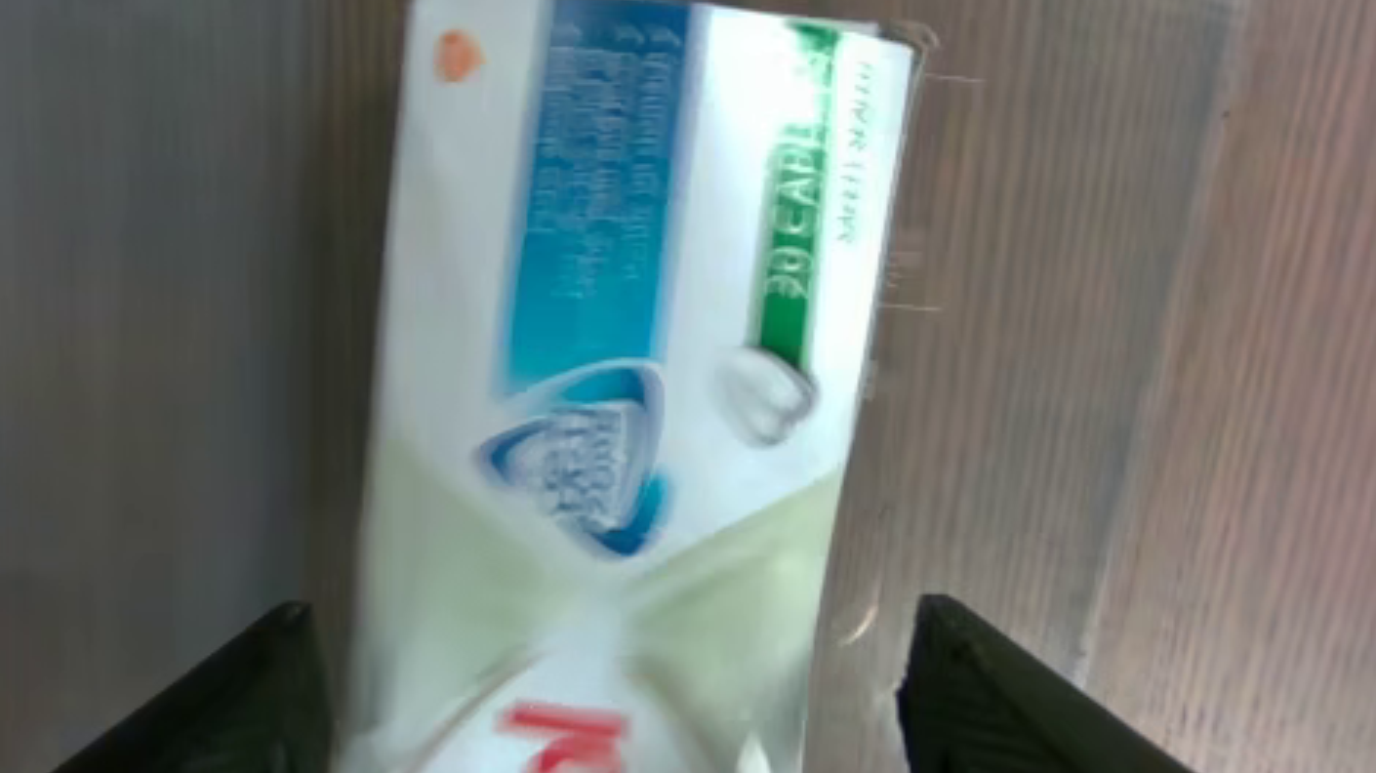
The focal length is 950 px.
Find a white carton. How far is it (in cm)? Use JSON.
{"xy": [642, 168], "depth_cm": 8.6}
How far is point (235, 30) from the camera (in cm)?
12.1
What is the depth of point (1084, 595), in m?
0.135
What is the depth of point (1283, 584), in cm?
13.4
